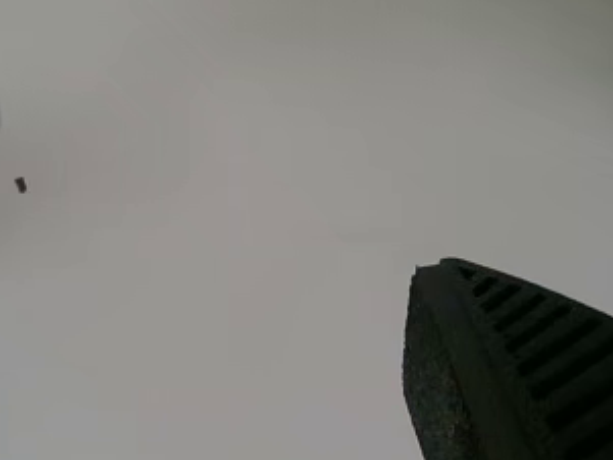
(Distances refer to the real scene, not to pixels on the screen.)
(1) The spot at pixel (131,414) is how far from the spot at pixel (275,35)?
Solution: 16.2 cm
(2) From this vantage point, how far off is the spot at pixel (131,414)?
Solution: 29.5 cm
(3) distance from the spot at pixel (155,355) to the spot at pixel (400,184)?
Solution: 11.6 cm
(4) Find the distance between the spot at pixel (241,302) and the spot at pixel (214,265).
Solution: 1.8 cm
(5) Let me know whether the spot at pixel (275,35) is farther from the camera than 20 cm. Reply YES or NO.
Solution: YES
(6) what is distance of the spot at pixel (483,153) to the camera
Solution: 32.2 cm
(7) What is the distance between the camera and the spot at pixel (241,302)?
Solution: 30.5 cm
